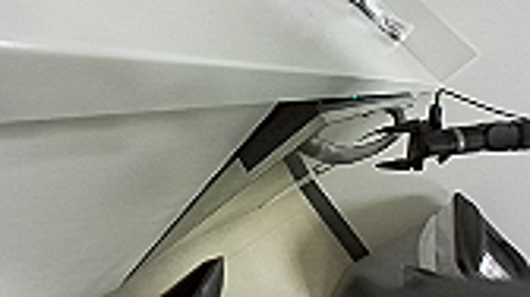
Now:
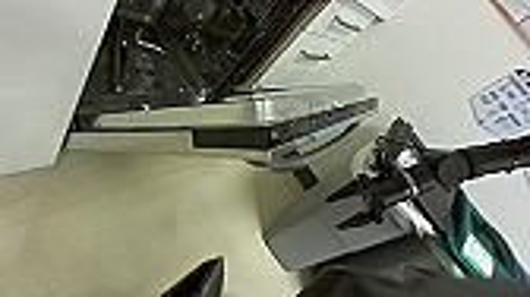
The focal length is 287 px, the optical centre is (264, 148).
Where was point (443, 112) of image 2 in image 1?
hidden
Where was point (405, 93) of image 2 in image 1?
hidden
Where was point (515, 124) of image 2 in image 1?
out of view
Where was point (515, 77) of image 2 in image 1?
out of view
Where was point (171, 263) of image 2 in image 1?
out of view
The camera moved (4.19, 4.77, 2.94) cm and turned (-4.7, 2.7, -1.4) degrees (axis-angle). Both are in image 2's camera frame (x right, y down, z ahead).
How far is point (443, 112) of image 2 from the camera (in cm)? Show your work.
Same point in image 1: hidden, so can't triangulate
Estimated depth ~ 119.9 cm
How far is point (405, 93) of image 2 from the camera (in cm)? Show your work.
Same point in image 1: hidden, so can't triangulate
Estimated depth ~ 125.4 cm
